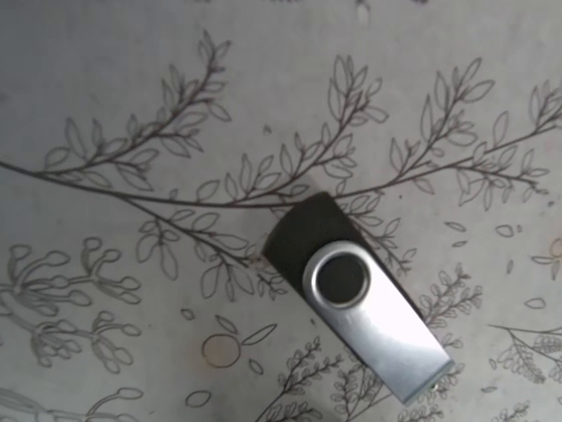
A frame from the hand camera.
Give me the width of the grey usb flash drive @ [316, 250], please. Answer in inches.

Maybe 0.7 inches.

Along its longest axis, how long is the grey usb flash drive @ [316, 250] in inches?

It's 2.1 inches long.

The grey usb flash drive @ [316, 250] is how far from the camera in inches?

Close to 2.8 inches.

